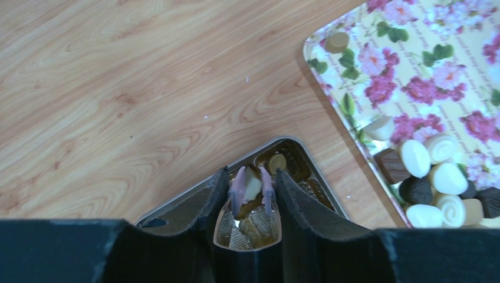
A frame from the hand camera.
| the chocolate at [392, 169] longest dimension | 3.6 cm |
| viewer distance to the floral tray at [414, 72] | 28.1 cm |
